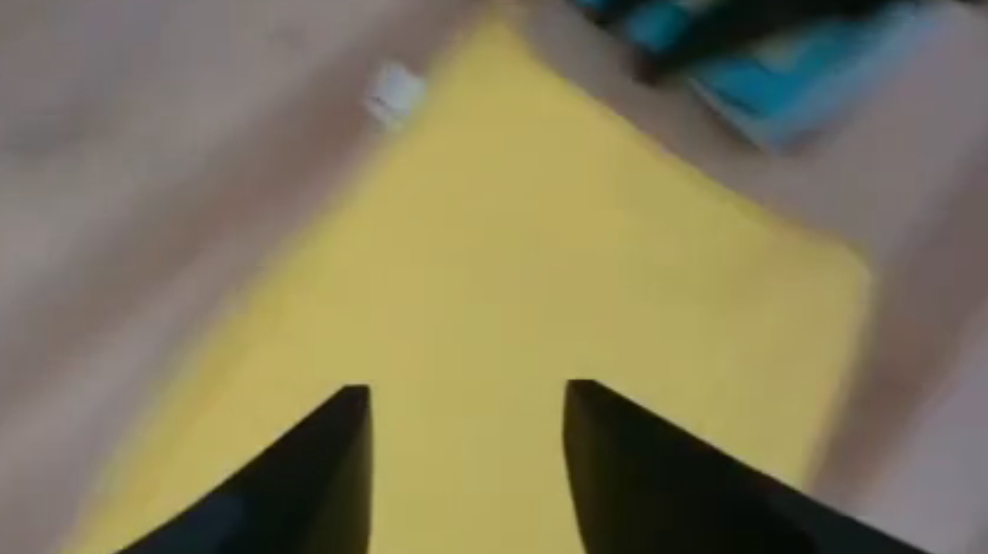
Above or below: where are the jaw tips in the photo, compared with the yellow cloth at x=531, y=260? In the photo, the jaw tips are below the yellow cloth at x=531, y=260.
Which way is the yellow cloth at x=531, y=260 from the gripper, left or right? Going by the photo, right.
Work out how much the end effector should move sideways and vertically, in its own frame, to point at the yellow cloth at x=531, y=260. You'd move 4.1cm to the right and 3.4cm down.
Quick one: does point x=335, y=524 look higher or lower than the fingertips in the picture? In the picture, point x=335, y=524 appears lower than the fingertips.
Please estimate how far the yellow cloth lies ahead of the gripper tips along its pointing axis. Close to 17.4cm.
